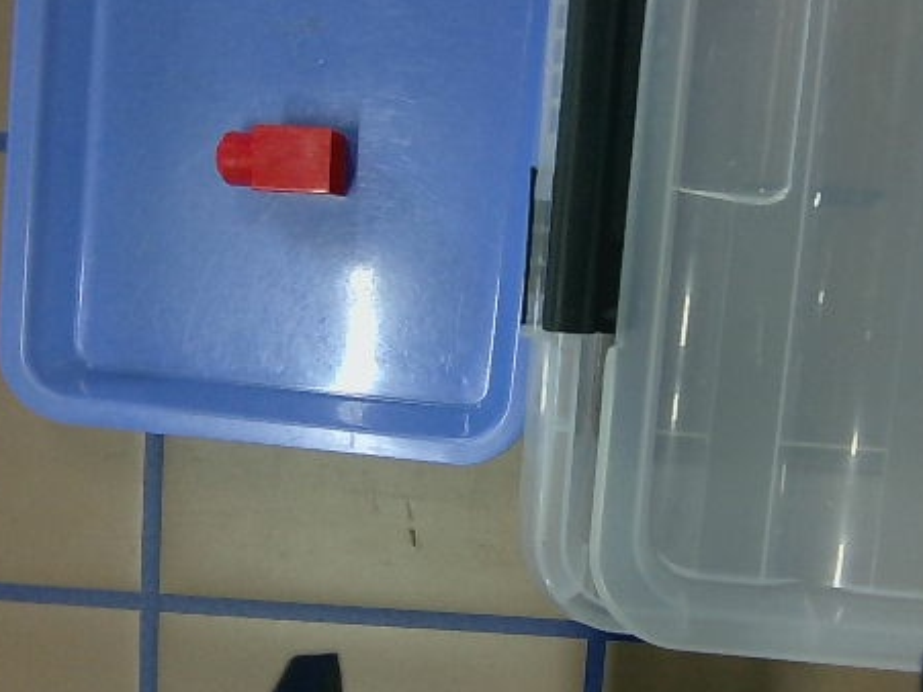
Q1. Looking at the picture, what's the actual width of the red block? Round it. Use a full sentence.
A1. The red block is roughly 3 cm across.

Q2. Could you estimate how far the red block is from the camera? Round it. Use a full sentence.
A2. The distance between the lens and the red block is 46 cm.

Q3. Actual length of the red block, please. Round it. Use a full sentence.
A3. The longest measurement of the red block is around 6 cm.

